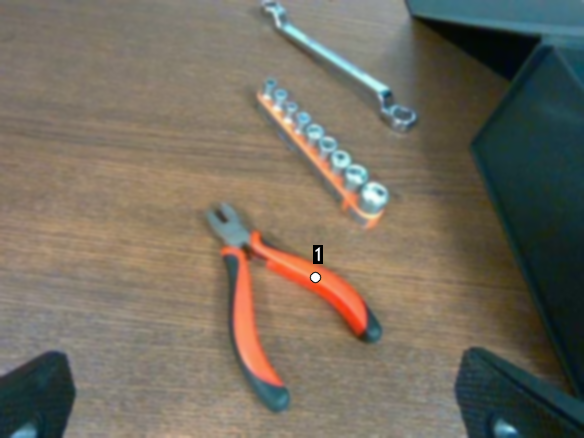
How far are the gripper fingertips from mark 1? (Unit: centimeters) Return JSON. {"result_cm": 11.5}
